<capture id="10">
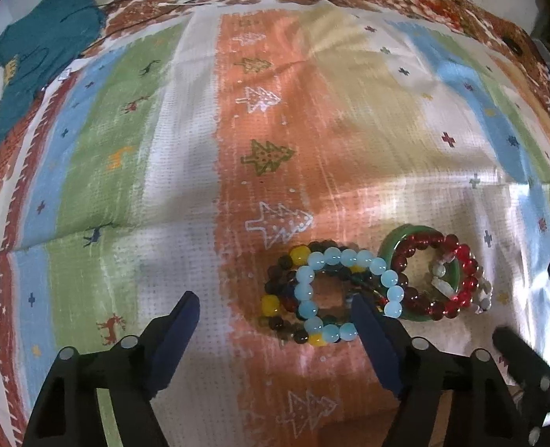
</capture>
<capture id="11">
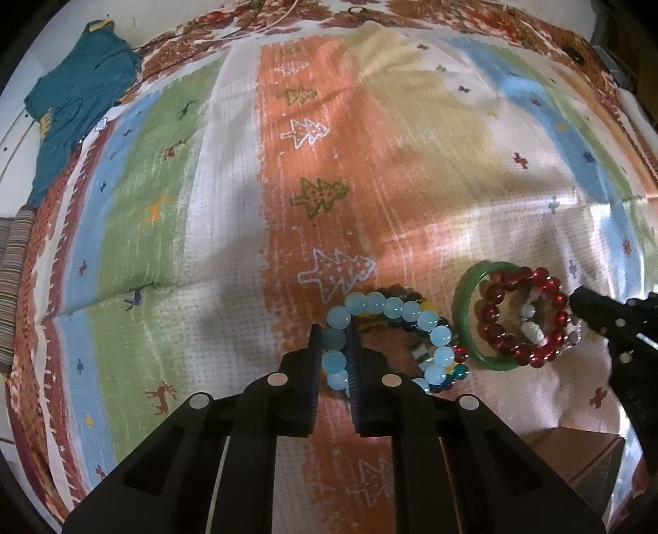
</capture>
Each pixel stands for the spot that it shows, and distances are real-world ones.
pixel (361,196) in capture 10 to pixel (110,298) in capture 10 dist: 20 cm
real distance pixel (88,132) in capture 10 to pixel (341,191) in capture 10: 29 cm
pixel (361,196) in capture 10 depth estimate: 16 cm
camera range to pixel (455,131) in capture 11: 18 cm
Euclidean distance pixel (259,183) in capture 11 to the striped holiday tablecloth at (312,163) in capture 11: 4 cm
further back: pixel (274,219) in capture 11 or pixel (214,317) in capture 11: pixel (274,219) in capture 11
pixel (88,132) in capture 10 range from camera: 21 cm
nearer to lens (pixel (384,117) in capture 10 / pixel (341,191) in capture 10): pixel (341,191) in capture 10
